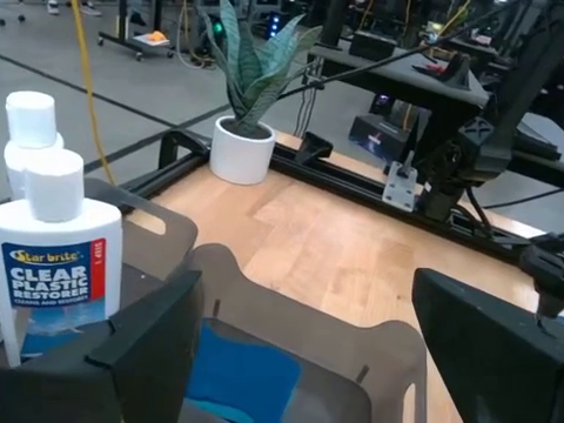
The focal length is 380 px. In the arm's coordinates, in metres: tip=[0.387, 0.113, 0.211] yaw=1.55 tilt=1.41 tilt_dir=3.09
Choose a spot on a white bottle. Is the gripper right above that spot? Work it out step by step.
White bottle: at (52, 233)
Where the gripper would land: below the picture
Gap right in the picture: about -0.111 m
Gap up in the picture: about 0.074 m
Picture right, in the arm's axes = (cos(yaw), sin(yaw)) = (cos(1.55), sin(1.55)) = (0.021, 1.000)
Picture up, in the arm's axes = (-sin(yaw), cos(yaw)) = (-1.000, 0.021)
Move = gap right * picture right + gap up * picture up = -0.111 * (0.021, 1.000) + 0.074 * (-1.000, 0.021) = (-0.076, -0.109) m
Goal = tip + move = (0.387, 0.113) + (-0.076, -0.109) = (0.311, 0.004) m
Distance to move = sqrt((-0.076)^2 + (-0.109)^2) = 0.133 m
Lined up (within 0.02 m)? 0.133 >= 0.02, so no
